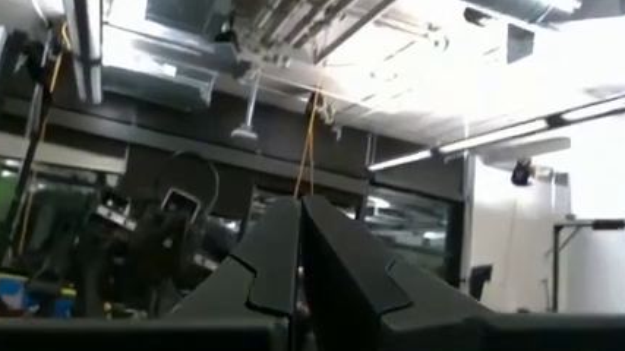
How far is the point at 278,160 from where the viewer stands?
5104 mm

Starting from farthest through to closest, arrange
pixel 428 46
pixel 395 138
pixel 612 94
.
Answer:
pixel 395 138 → pixel 428 46 → pixel 612 94

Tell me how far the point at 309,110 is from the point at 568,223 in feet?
8.353

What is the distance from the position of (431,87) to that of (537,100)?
835mm

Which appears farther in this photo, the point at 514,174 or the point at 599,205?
the point at 514,174

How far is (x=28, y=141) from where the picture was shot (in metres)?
4.415

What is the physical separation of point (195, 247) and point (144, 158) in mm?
4497

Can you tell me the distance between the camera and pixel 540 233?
432.2 centimetres

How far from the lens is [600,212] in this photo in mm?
4128

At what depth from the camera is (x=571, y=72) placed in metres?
3.489

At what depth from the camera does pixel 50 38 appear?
13.592ft

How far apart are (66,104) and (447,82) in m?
3.675

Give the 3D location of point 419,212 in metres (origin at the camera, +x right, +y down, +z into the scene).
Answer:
(1.141, 0.395, 5.387)

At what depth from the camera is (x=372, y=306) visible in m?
0.066

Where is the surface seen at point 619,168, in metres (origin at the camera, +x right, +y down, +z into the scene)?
(2.552, -0.066, 4.246)

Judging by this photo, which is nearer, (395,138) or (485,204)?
(485,204)

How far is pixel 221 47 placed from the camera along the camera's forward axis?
381.4 cm

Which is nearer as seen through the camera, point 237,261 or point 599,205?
point 237,261

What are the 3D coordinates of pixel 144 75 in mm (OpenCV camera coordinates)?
(-1593, -945, 4326)

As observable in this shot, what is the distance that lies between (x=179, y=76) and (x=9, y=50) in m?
1.547

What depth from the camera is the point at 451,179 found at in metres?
5.477

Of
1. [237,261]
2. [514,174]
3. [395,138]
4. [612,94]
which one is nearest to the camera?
[237,261]

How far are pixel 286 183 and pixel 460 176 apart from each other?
1932 millimetres
